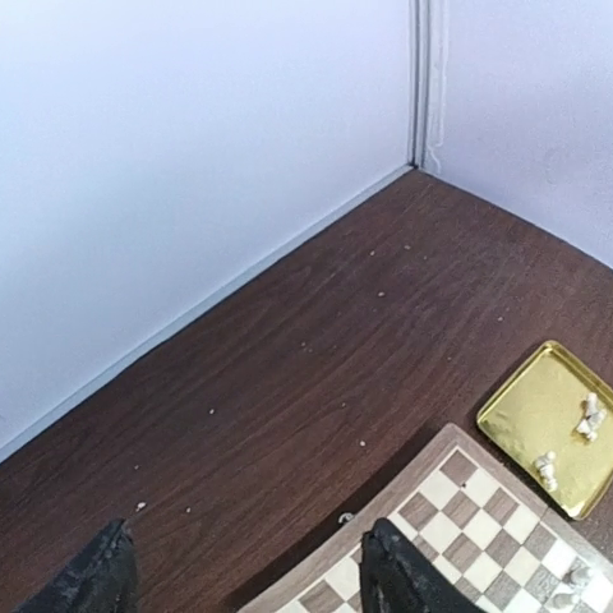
the board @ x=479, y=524 horizontal side vs hand	right
remaining end effector advance to the board	16.5 centimeters
up-down alignment to the board, tool frame	down by 22.7 centimeters
